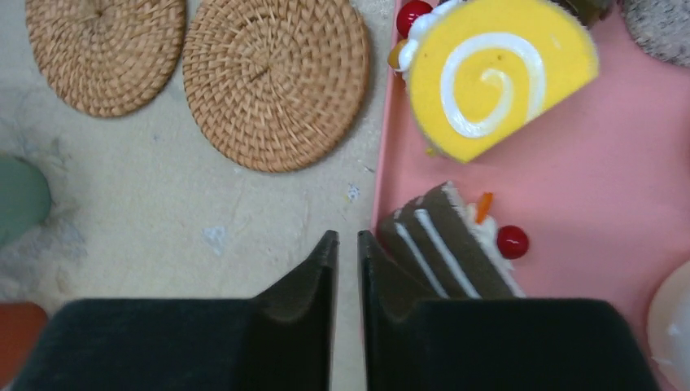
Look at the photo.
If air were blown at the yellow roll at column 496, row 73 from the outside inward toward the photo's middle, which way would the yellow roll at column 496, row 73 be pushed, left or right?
left

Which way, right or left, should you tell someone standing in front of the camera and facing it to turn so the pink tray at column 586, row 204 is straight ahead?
left

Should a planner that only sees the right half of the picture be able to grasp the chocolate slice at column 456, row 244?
yes

